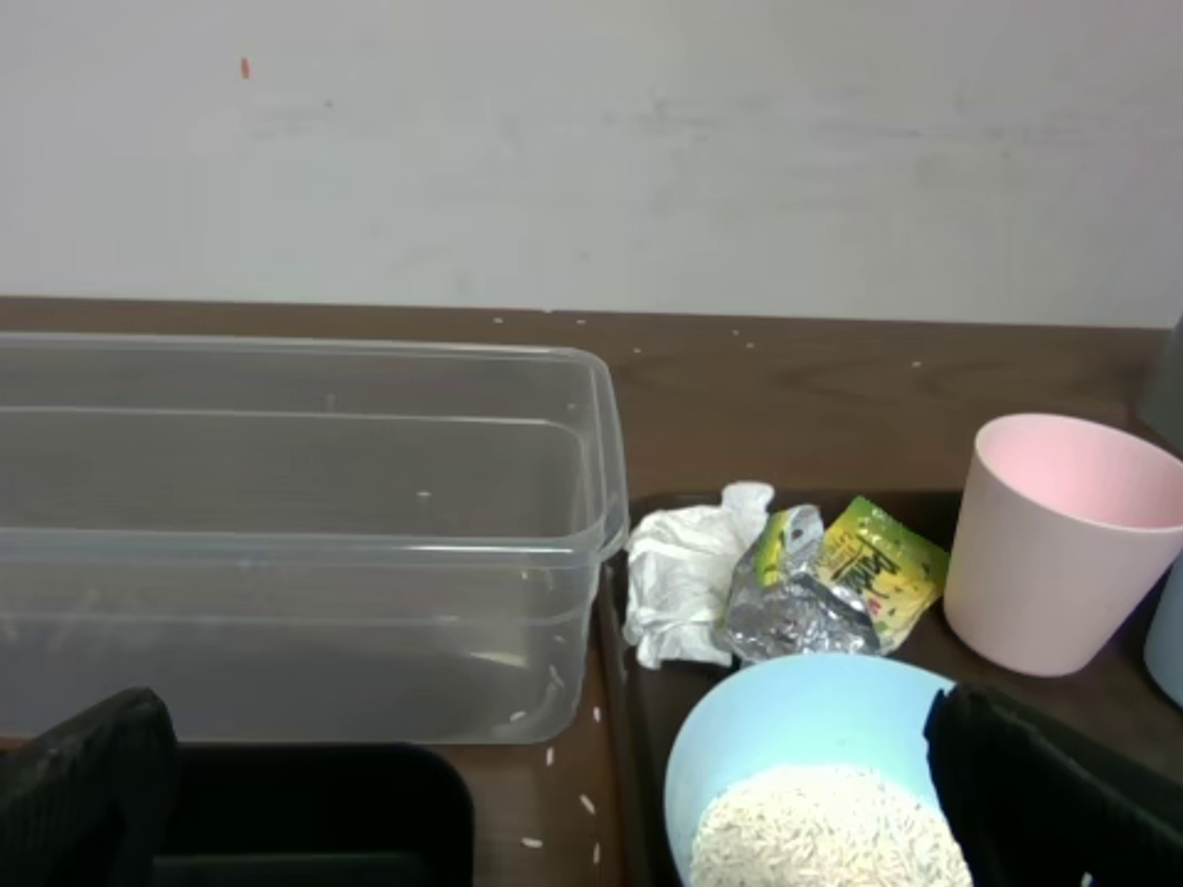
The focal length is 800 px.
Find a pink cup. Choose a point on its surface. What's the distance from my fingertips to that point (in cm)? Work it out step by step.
Where the fingertips would meet: at (548, 728), depth ≈ 9.5 cm
Pink cup: at (1068, 582), depth ≈ 27.7 cm
Ahead = object depth − fingertip depth = 27.7 − 9.5 = 18.2 cm
Right of the fingertips ≈ 18.0 cm
Down from the fingertips ≈ 1.4 cm
Total distance = √(ahead² + right² + down²) = √(18.2² + 18.0² + 1.4²) = 25.6 cm
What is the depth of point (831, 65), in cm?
52.7
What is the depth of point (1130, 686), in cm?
31.1
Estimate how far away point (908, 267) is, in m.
0.600
